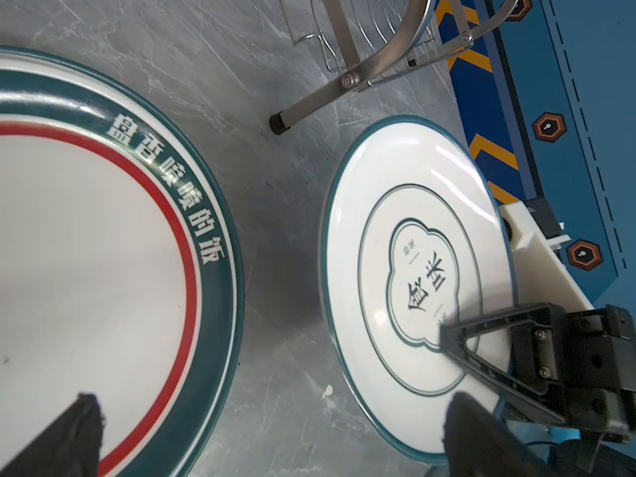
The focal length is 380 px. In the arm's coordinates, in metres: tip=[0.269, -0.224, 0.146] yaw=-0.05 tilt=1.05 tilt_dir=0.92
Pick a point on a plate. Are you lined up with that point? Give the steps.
Plate: at (413, 247)
Going straight down, the gripper lands at: (109, 382)
Gap right in the image ≈ 0.146 m
Gap up in the image ≈ 0.065 m
Image right, in the arm's axes = (cos(yaw), sin(yaw)) = (cos(-0.05), sin(-0.05)) = (0.999, -0.050)
Image up, in the arm's axes = (-sin(yaw), cos(yaw)) = (0.050, 0.999)
Move = gap right · image right + gap up · image up = 0.146 · (0.999, -0.050) + 0.065 · (0.050, 0.999) = (0.149, 0.058) m
Target = tip + move = (0.269, -0.224) + (0.149, 0.058) = (0.418, -0.166) m
Length of the move = √(0.149² + 0.058²) = 0.160 m
Lined up (within 0.02 m)? 0.160 ≥ 0.02, so no
